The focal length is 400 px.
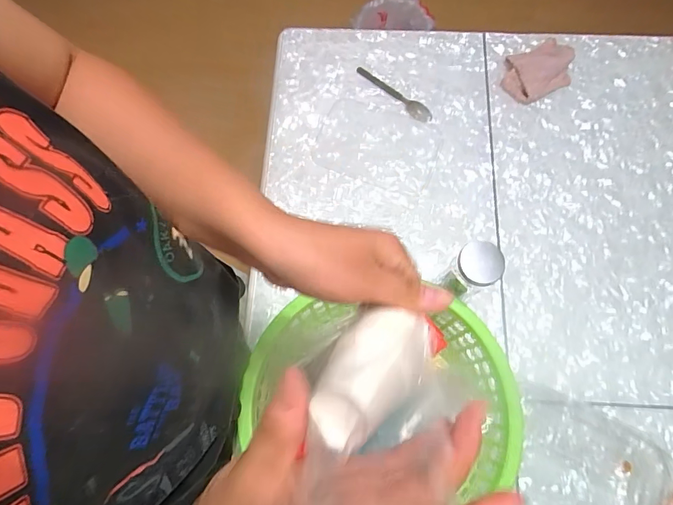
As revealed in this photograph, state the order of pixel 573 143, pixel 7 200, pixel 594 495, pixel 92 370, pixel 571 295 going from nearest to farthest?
1. pixel 7 200
2. pixel 92 370
3. pixel 594 495
4. pixel 571 295
5. pixel 573 143

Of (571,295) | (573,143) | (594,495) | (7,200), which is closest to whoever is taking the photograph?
(7,200)

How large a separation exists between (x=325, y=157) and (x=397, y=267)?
1.498ft

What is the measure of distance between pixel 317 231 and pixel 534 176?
0.549 m

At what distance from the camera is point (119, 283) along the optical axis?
0.745 ft

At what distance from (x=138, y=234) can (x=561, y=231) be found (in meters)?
0.626

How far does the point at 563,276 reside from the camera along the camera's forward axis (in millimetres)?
623

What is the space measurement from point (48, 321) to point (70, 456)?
0.070m

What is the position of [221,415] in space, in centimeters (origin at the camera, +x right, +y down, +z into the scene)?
(-10.1, 14.3, 35.2)

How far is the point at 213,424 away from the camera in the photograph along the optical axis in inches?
13.37

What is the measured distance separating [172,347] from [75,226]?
117 mm

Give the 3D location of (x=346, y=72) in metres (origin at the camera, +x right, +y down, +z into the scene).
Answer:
(0.018, -0.332, 0.739)

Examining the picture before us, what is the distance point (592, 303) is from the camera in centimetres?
60.9

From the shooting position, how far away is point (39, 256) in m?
0.180

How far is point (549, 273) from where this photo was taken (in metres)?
0.626

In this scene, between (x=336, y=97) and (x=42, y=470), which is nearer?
(x=42, y=470)

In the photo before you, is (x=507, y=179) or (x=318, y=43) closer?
(x=507, y=179)

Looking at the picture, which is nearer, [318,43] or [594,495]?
[594,495]

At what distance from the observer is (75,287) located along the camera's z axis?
0.197 meters

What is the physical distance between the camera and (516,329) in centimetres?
59.3

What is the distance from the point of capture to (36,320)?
0.585 feet

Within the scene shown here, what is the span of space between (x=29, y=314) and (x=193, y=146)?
15.4 cm

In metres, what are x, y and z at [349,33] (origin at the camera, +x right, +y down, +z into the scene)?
(0.026, -0.422, 0.773)
